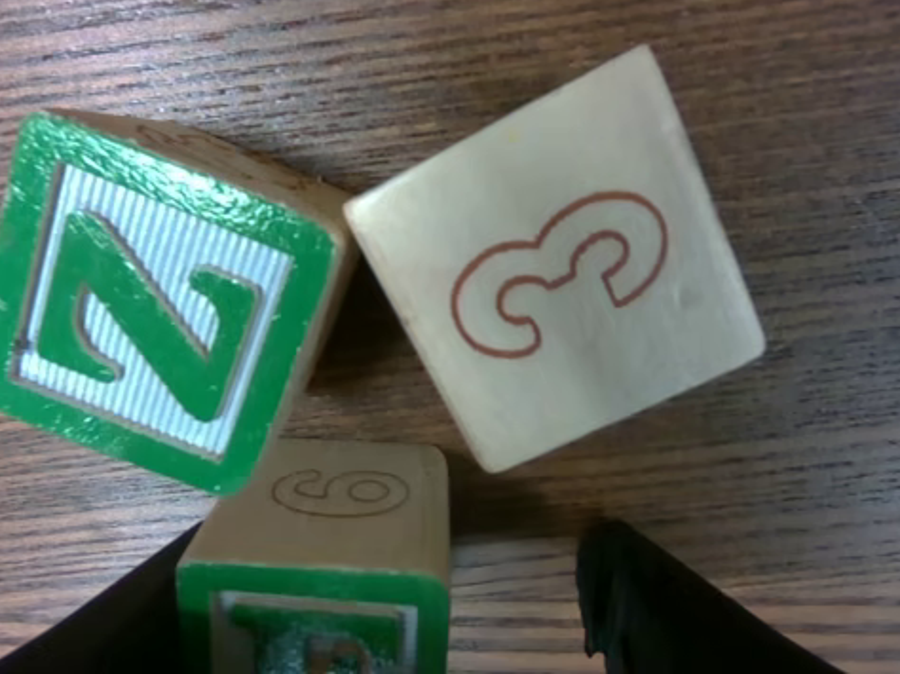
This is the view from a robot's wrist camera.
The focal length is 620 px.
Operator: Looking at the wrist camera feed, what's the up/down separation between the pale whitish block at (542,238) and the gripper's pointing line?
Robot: 56 mm up
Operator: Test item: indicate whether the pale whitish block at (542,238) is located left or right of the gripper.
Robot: right
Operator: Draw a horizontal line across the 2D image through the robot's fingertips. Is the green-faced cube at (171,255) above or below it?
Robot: above
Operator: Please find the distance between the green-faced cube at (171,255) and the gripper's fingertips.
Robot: approx. 61 mm
